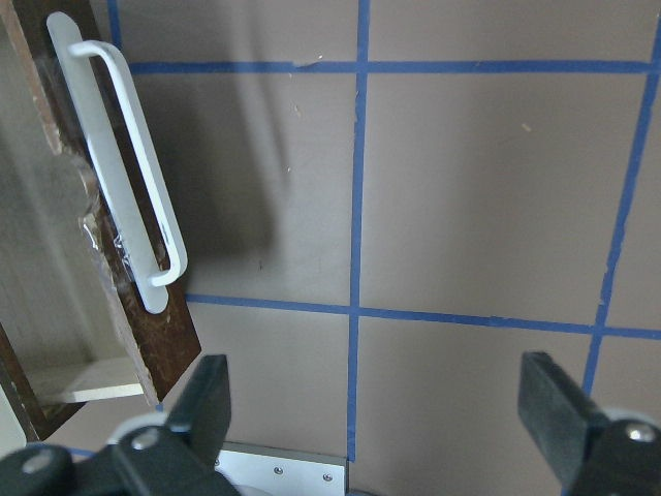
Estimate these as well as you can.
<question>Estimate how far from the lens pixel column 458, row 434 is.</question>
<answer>In camera coordinates, pixel column 458, row 434 has a depth of 0.527m.</answer>
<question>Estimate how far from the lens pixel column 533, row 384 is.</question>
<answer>In camera coordinates, pixel column 533, row 384 has a depth of 0.133m.</answer>
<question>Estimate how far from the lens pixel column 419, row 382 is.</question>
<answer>In camera coordinates, pixel column 419, row 382 has a depth of 0.515m.</answer>
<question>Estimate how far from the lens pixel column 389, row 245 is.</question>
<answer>In camera coordinates, pixel column 389, row 245 has a depth of 0.472m.</answer>
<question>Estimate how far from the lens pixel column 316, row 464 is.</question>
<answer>In camera coordinates, pixel column 316, row 464 has a depth of 0.563m.</answer>
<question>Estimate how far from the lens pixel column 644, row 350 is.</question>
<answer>In camera coordinates, pixel column 644, row 350 has a depth of 0.459m.</answer>
